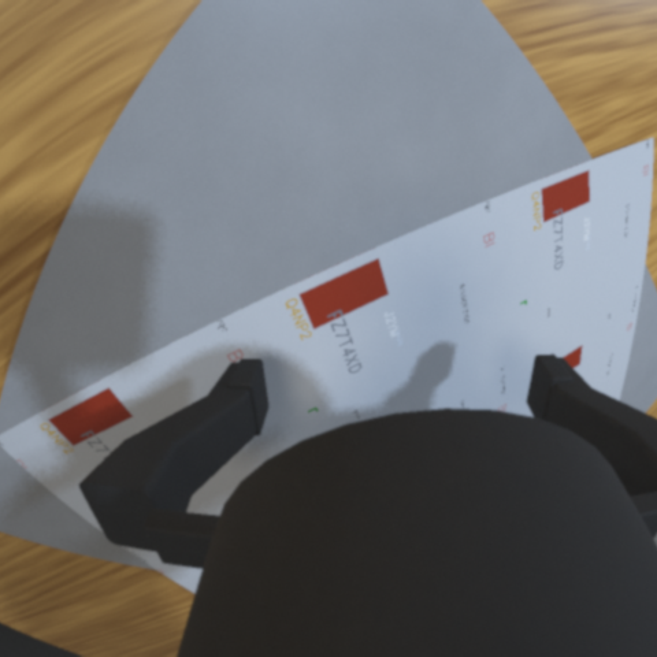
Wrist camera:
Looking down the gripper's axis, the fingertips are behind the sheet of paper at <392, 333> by 31 millimeters.
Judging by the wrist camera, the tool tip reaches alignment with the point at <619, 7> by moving up.
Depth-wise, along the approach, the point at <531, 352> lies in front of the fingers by 63 millimeters.
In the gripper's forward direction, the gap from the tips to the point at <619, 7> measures 52 millimeters.
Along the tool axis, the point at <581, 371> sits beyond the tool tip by 85 millimeters.
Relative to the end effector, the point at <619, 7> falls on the right.
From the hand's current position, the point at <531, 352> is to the right.
